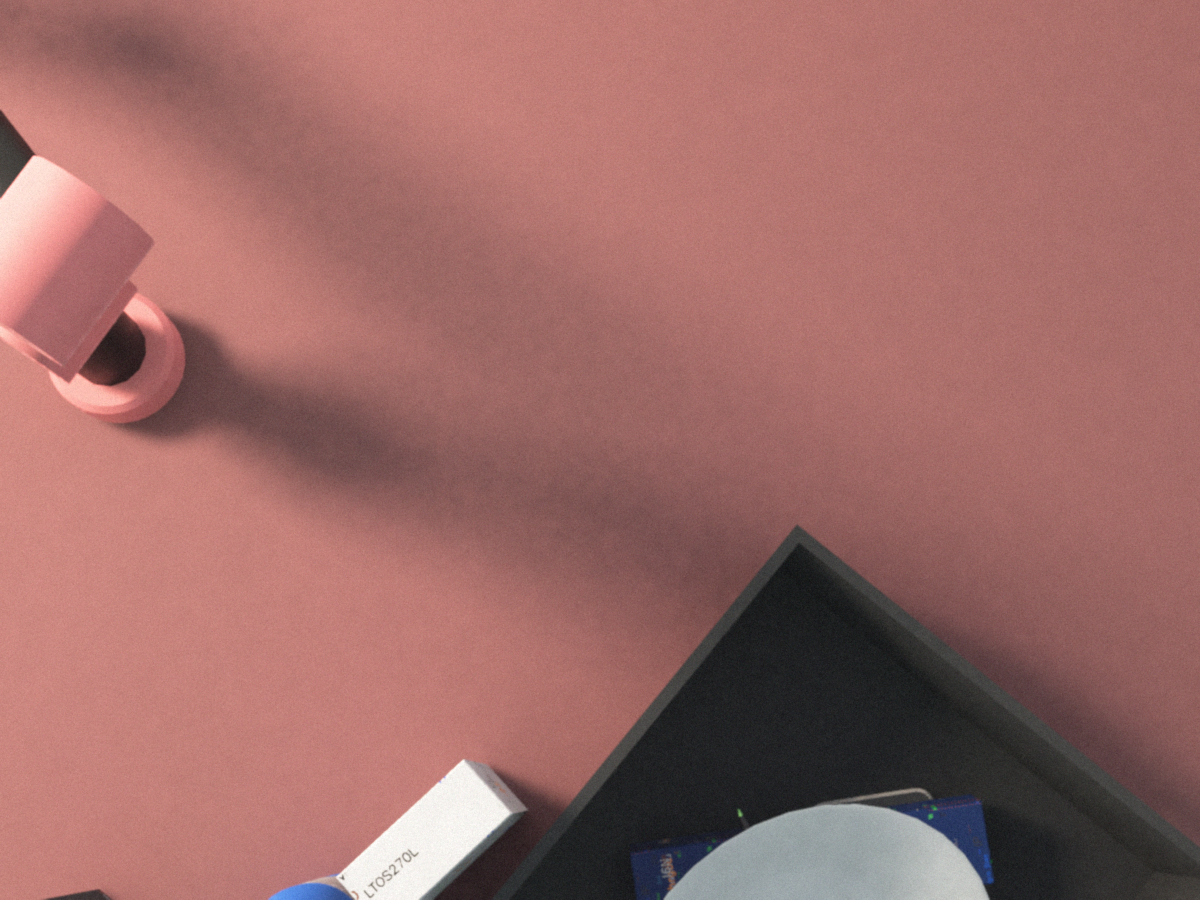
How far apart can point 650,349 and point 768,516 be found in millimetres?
130

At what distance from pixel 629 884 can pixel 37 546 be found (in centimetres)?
42.0

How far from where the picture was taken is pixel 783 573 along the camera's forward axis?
1088 millimetres

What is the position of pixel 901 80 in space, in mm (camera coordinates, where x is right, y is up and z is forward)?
(197, 241, 1152)

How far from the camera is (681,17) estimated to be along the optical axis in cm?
116.2

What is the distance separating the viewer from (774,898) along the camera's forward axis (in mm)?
939

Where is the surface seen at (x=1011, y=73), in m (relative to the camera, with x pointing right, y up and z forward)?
(0.269, 0.246, 1.153)

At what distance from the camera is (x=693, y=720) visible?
3.516 feet

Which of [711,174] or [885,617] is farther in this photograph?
[711,174]

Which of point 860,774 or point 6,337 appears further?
point 860,774

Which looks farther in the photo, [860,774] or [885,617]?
[860,774]

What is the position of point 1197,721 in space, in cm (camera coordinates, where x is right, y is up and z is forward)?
(36.3, -16.5, 107.2)

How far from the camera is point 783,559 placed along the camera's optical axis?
0.972m

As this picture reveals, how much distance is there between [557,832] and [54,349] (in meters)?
0.385

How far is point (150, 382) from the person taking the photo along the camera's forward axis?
108.2 centimetres

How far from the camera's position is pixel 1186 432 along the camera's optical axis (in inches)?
43.56

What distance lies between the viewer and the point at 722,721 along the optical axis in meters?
1.071

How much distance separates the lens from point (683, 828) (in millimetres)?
1060

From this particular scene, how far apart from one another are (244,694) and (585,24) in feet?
1.588

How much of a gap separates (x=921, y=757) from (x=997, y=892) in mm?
90

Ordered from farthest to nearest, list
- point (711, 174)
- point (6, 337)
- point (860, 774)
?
point (711, 174) → point (860, 774) → point (6, 337)

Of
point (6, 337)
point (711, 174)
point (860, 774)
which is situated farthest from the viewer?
point (711, 174)

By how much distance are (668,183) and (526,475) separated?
0.694ft
